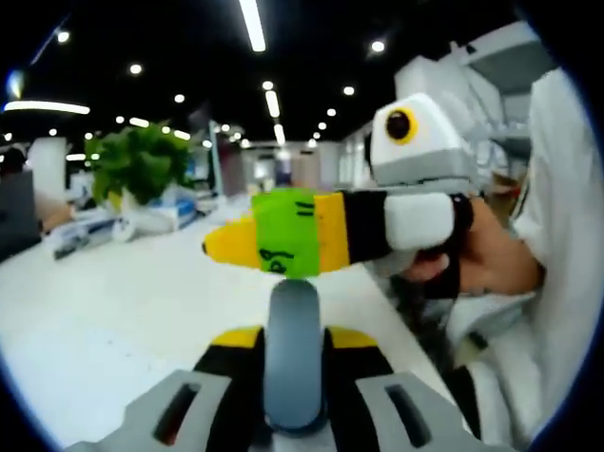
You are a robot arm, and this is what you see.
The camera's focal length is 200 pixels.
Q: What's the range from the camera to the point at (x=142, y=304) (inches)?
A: 5.2
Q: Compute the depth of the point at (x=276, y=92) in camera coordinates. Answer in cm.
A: 359.4
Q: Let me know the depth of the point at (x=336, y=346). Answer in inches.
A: 3.3
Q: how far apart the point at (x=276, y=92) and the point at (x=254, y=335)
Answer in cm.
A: 457.3
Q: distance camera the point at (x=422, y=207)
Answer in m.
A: 0.065
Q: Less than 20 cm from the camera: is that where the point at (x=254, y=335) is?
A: yes
